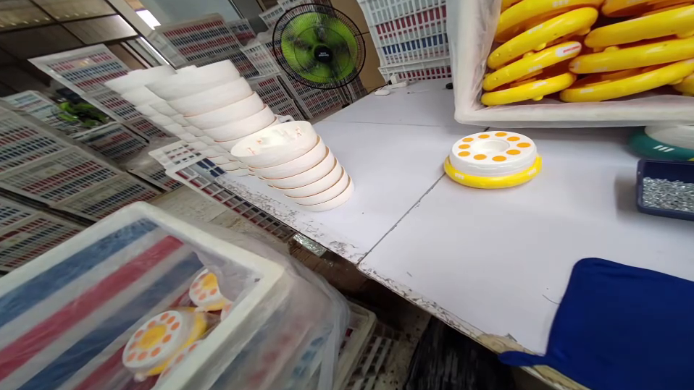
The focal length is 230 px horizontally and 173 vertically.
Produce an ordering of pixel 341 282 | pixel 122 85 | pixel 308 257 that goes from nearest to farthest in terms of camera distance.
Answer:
pixel 122 85, pixel 341 282, pixel 308 257

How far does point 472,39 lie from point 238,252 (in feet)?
2.168

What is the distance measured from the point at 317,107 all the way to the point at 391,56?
2323 mm

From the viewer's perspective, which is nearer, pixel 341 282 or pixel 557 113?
pixel 557 113

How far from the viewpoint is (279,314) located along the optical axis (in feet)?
1.092

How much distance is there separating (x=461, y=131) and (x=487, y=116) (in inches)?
6.41

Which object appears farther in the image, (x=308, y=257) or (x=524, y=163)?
(x=308, y=257)

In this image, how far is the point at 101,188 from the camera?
260.2 centimetres

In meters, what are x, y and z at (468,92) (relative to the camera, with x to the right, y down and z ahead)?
(0.284, -0.318, 0.481)

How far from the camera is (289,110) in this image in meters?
3.122

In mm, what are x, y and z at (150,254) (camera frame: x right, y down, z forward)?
(-532, 212, 720)

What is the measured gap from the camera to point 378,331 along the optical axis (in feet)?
2.364

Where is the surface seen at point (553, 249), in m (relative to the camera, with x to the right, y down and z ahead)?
(0.307, 0.109, 0.306)

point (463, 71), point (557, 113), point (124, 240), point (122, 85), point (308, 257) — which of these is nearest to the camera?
point (557, 113)

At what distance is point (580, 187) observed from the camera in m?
0.356

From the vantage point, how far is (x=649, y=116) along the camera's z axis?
309 millimetres

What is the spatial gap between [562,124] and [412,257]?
17.88 inches

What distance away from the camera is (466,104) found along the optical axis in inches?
19.60

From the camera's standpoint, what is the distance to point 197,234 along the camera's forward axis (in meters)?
0.464

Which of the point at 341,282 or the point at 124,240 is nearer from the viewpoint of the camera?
the point at 124,240

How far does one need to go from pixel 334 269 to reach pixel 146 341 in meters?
0.544

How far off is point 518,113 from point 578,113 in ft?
0.339

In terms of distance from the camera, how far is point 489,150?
1.340 feet
